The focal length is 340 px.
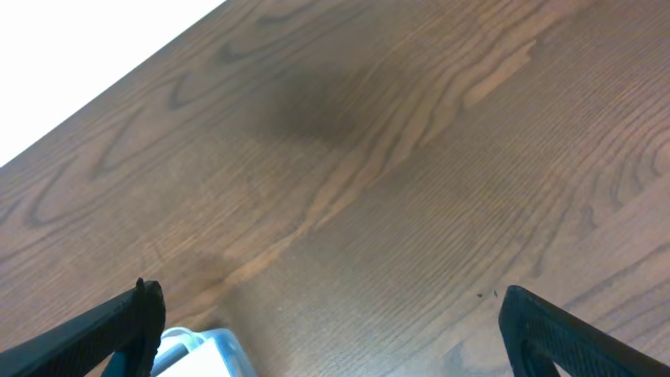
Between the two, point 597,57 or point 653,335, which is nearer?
point 653,335

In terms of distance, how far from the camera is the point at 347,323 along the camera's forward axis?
13.94 inches

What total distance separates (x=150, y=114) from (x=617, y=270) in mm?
570

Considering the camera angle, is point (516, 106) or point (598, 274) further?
point (516, 106)

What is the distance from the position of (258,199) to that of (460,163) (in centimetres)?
23.5

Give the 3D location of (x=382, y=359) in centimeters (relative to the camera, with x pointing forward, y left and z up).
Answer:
(34.1, -5.1, -17.4)

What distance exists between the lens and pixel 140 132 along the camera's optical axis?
1.486ft

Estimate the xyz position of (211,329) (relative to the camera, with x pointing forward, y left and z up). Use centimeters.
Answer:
(37.4, 13.3, -15.8)

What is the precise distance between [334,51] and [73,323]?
42.7cm

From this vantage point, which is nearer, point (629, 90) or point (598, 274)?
point (598, 274)

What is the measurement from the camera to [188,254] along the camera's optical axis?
40.0 cm

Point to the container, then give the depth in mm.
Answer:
(194, 351), 340 mm

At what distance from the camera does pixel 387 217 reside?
375 millimetres

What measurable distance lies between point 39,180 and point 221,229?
11.01 inches

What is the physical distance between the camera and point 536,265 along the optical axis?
341 millimetres

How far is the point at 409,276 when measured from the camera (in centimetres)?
35.6

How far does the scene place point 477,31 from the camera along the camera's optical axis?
1.365ft

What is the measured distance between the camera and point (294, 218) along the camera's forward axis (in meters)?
0.391
